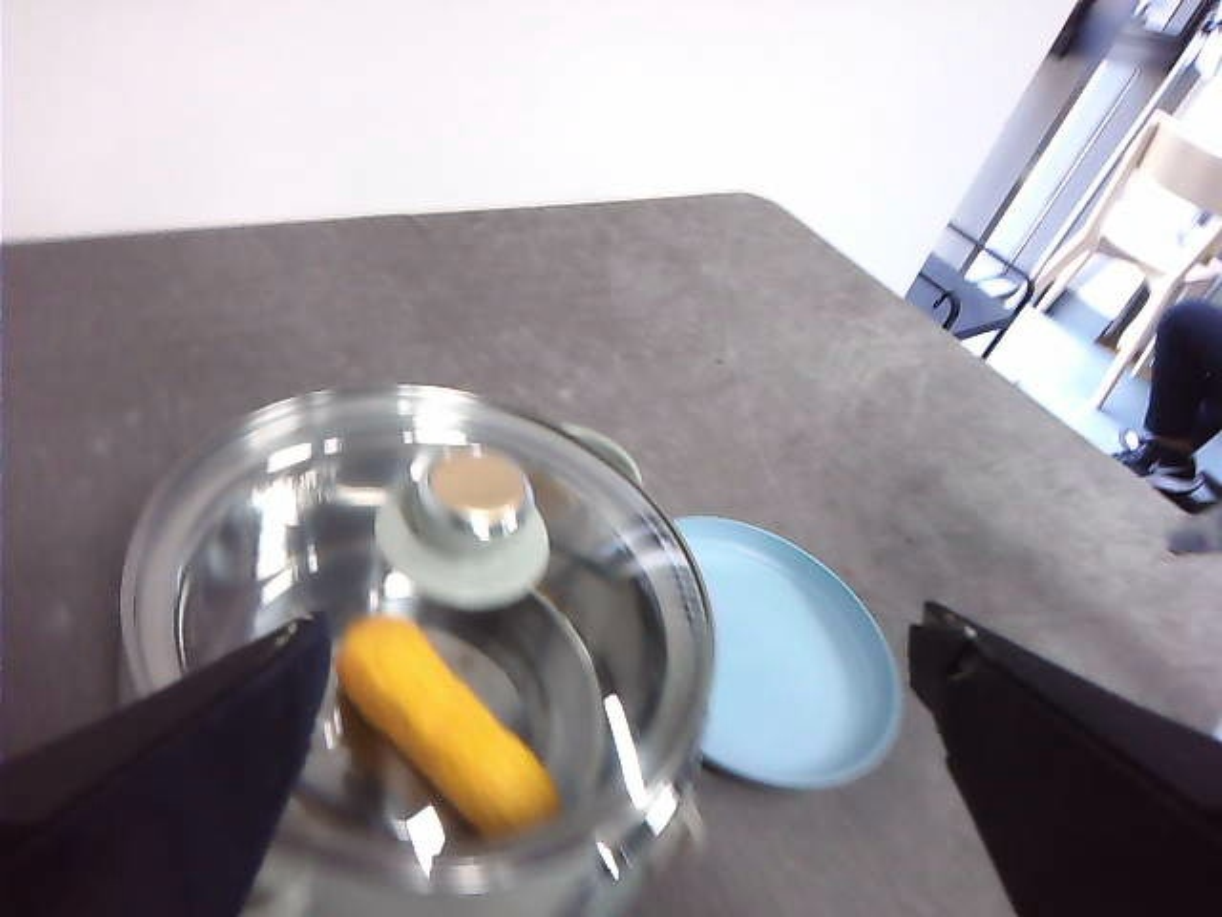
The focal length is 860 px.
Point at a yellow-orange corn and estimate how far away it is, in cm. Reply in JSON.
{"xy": [443, 723], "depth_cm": 37.9}
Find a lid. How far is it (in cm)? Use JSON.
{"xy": [575, 572], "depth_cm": 46.6}
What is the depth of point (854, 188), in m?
1.342
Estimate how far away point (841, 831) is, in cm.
49.8
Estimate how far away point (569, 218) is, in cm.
96.3
